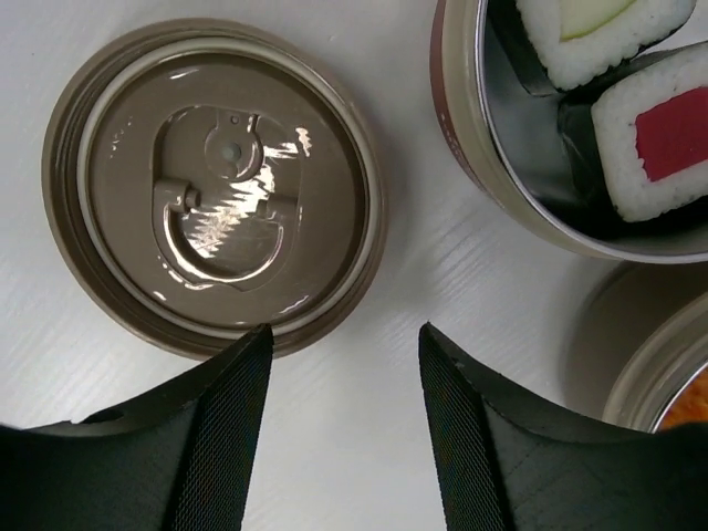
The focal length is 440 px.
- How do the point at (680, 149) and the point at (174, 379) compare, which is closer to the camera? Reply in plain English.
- Between the point at (680, 149) and the point at (174, 379), the one closer to the camera is the point at (174, 379).
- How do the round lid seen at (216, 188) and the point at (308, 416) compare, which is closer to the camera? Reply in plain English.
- Between the round lid seen at (216, 188) and the point at (308, 416), the one closer to the camera is the round lid seen at (216, 188).
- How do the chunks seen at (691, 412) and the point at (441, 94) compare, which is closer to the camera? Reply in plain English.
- Between the chunks seen at (691, 412) and the point at (441, 94), the one closer to the camera is the point at (441, 94).
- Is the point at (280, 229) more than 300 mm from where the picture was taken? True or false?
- False
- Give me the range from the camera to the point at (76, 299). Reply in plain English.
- The depth of the point at (76, 299) is 174 mm.
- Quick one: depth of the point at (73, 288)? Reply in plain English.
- The point at (73, 288) has a depth from the camera of 173 mm.
